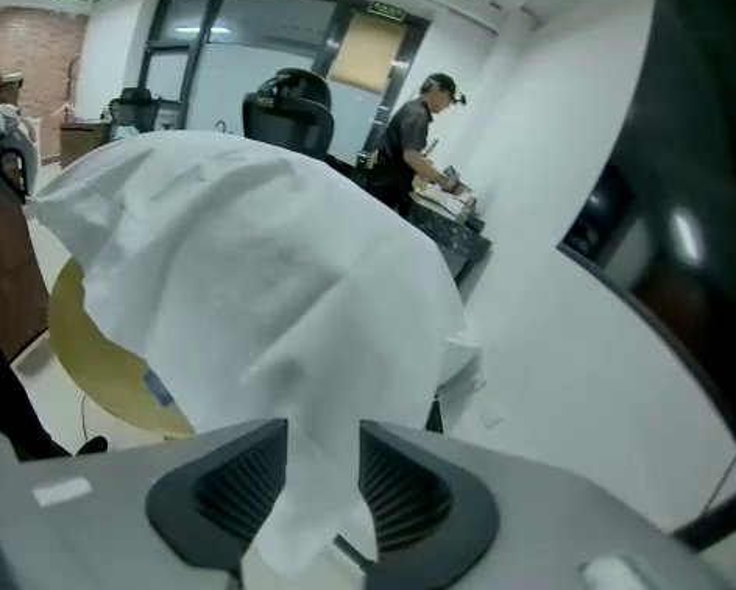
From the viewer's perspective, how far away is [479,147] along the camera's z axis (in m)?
1.809

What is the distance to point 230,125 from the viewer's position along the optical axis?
2.219m

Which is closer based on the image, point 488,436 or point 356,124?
point 488,436

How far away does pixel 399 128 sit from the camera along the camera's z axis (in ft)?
4.350

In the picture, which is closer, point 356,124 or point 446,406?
point 446,406

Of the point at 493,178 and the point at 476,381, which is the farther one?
the point at 493,178

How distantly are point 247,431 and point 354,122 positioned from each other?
2984 mm

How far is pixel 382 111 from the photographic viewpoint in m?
2.252

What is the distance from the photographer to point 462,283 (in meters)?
1.456

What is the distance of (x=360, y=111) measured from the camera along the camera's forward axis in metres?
2.249

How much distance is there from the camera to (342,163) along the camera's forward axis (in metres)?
2.562

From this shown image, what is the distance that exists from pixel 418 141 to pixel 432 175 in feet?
0.732

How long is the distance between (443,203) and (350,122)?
1452 millimetres

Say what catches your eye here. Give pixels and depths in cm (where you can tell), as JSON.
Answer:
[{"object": "cloth", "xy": [248, 275]}, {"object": "person", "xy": [415, 133], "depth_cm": 127.3}]

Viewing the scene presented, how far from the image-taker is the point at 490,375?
38.17 inches

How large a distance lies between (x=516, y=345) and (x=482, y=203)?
1.051 metres

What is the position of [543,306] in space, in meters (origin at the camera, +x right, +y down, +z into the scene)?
(0.697, 0.040, 0.852)

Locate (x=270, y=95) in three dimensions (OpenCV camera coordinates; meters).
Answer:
(-0.290, -0.661, 0.600)
